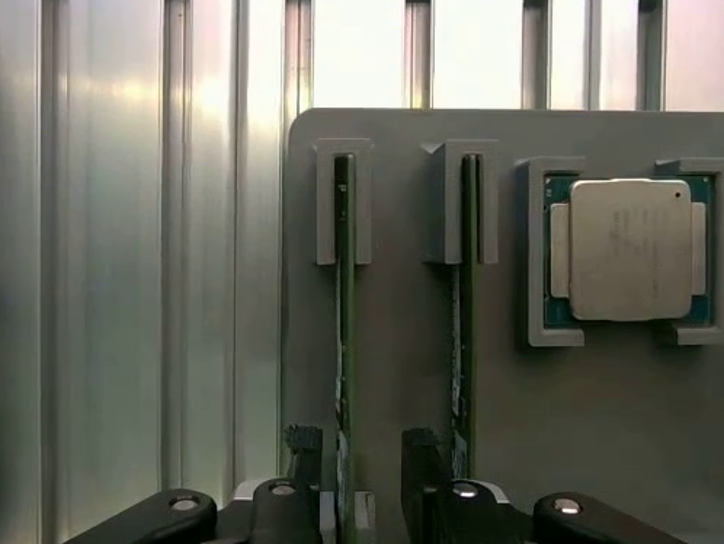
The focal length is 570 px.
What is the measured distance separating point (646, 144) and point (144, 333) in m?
0.178

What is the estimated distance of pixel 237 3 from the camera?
0.620 ft

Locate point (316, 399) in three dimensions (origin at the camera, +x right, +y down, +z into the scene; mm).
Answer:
(-15, 42, 187)

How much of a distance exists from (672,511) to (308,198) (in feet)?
0.524

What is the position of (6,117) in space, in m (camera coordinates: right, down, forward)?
(-0.117, -0.051, 0.182)

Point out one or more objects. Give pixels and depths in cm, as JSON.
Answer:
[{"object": "processor", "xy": [628, 246], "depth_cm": 17.6}, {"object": "ram", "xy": [346, 346], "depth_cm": 16.7}, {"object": "grey fixture", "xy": [399, 376], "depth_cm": 18.6}]

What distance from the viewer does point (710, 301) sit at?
183 mm

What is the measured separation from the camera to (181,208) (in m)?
0.190

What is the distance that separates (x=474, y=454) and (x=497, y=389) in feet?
0.078

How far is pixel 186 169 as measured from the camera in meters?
0.190

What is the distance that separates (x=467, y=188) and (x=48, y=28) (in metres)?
0.149

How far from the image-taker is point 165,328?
7.51 inches

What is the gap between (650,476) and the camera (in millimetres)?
194

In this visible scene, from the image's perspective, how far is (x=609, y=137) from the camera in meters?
0.190

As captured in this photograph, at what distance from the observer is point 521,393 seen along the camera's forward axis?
0.189 meters
